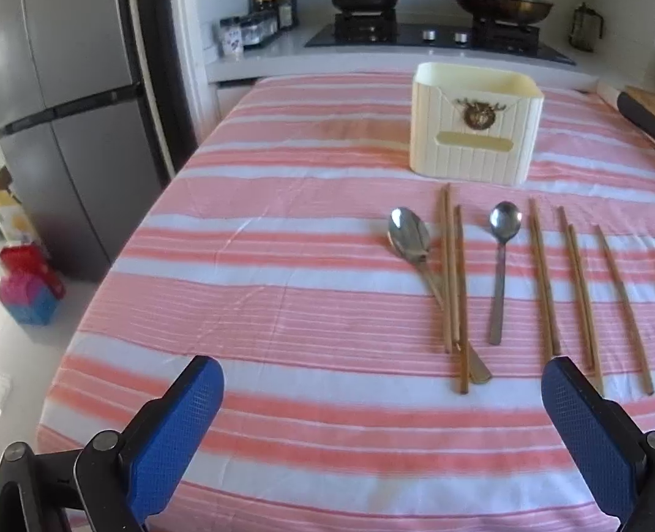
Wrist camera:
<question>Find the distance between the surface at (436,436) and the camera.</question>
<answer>About 0.232 m.</answer>
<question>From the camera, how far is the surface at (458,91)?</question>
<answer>The camera is 0.378 m from the surface at (458,91).</answer>
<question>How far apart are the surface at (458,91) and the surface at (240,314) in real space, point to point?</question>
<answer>Straight line: 0.333 m.</answer>
